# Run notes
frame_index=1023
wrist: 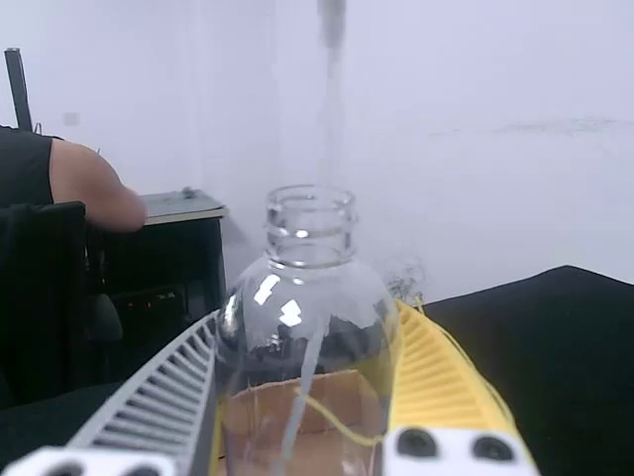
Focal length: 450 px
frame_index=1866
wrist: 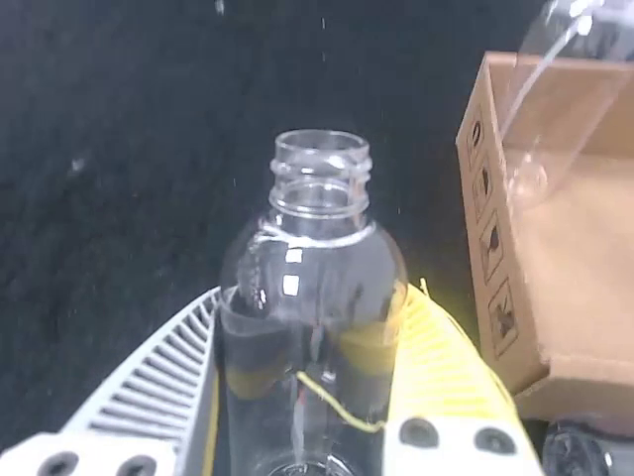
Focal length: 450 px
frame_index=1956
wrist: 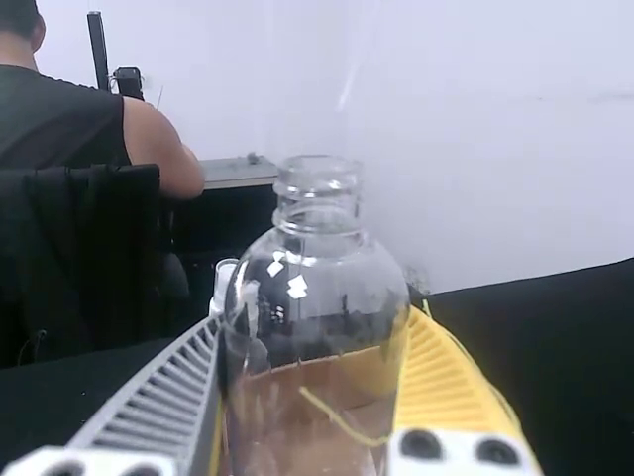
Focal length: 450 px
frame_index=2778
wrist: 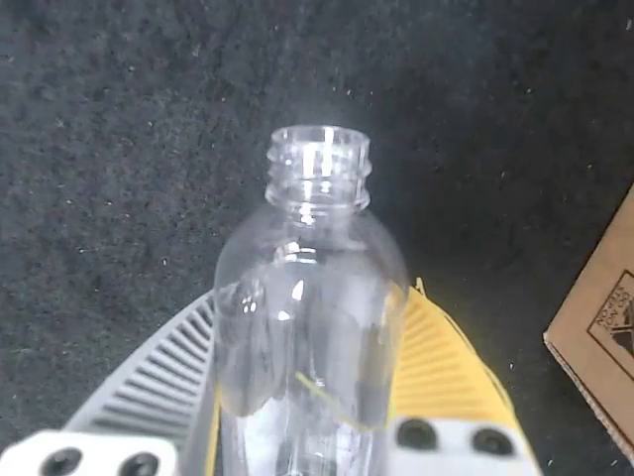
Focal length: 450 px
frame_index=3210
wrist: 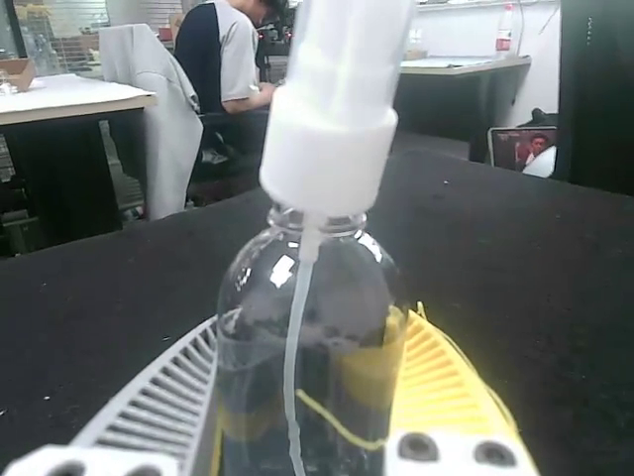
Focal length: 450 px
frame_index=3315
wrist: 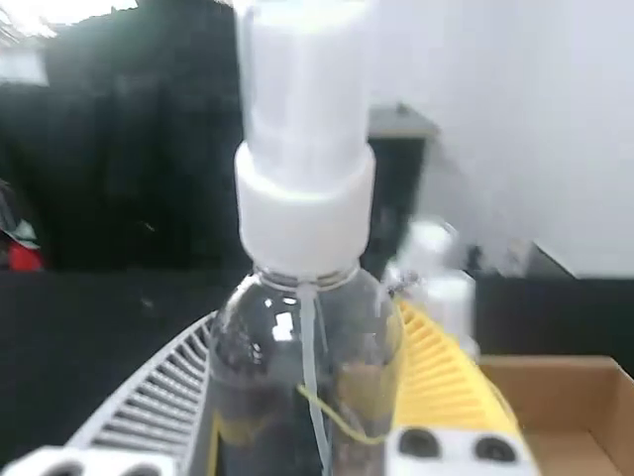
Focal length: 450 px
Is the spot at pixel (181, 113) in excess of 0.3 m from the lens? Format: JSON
{"value": true}
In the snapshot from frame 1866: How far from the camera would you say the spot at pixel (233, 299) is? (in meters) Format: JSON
{"value_m": 0.11}
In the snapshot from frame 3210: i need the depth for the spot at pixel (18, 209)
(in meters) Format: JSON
{"value_m": 1.50}
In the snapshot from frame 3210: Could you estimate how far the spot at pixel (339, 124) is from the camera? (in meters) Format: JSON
{"value_m": 0.07}
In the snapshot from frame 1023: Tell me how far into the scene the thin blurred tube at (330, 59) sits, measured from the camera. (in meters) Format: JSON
{"value_m": 1.34}
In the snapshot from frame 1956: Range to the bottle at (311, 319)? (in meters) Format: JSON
{"value_m": 0.10}
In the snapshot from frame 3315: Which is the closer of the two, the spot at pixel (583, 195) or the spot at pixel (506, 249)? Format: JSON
{"value": "spot at pixel (583, 195)"}
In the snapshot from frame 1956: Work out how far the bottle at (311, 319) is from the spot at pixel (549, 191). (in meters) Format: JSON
{"value_m": 0.91}
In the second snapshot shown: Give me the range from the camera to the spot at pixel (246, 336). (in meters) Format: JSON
{"value_m": 0.10}
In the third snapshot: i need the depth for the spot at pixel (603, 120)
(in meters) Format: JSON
{"value_m": 0.74}
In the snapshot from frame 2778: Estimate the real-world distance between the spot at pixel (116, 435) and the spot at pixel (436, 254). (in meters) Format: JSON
{"value_m": 0.11}
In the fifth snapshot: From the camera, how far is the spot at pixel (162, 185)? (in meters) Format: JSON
{"value_m": 1.45}
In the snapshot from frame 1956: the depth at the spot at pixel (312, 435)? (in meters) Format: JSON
{"value_m": 0.10}
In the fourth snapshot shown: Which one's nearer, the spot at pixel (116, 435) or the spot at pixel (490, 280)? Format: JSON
{"value": "spot at pixel (116, 435)"}
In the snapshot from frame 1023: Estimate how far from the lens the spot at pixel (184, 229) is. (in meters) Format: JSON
{"value_m": 1.77}
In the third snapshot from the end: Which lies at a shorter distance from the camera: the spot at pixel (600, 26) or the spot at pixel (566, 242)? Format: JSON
{"value": "spot at pixel (600, 26)"}
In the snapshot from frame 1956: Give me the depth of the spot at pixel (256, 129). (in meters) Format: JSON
{"value_m": 1.93}
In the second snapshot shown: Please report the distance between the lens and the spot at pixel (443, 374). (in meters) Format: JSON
{"value_m": 0.09}
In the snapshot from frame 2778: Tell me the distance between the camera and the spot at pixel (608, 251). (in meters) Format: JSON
{"value_m": 0.14}
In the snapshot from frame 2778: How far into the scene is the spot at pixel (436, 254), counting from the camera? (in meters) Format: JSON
{"value_m": 0.15}
